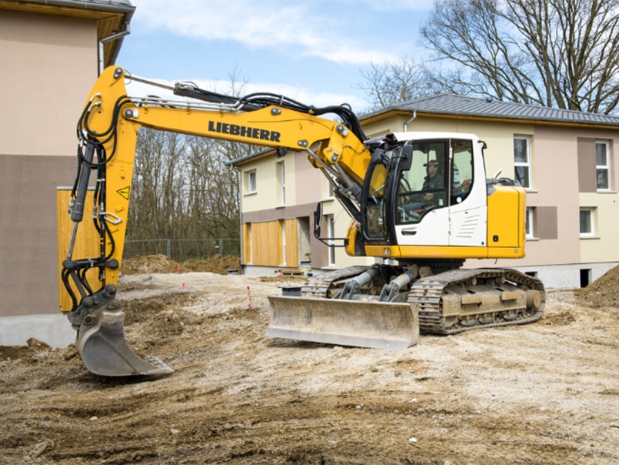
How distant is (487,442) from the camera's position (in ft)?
15.1

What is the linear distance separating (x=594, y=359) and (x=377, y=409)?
3.29m

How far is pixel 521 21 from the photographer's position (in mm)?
31763

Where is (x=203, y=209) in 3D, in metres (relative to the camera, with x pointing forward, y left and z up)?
(34.61, 5.61, 1.20)

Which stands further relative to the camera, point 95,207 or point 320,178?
point 320,178

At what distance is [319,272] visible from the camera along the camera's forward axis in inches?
831

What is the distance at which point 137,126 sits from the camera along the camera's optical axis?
23.7 ft

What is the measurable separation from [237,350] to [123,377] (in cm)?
201

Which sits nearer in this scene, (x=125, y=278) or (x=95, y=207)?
(x=95, y=207)

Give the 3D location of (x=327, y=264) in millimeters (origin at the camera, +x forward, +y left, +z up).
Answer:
(21162, -595, -1028)

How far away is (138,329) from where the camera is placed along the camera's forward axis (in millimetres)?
11084

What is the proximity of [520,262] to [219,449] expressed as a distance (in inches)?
611

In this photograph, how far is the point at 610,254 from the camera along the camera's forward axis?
20.5 metres

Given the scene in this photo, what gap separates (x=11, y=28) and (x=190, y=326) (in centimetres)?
548

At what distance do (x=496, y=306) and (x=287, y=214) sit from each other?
47.5 ft

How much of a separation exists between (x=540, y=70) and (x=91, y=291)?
98.6ft

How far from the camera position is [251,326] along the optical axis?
10890 mm

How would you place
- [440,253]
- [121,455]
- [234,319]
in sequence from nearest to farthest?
[121,455] → [440,253] → [234,319]

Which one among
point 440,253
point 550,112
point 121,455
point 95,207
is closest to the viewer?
point 121,455

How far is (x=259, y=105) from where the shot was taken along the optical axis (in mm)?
8229

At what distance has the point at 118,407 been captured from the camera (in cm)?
606

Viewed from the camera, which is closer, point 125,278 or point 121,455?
point 121,455

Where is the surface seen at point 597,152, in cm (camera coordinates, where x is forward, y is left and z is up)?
(2074, -905, 251)
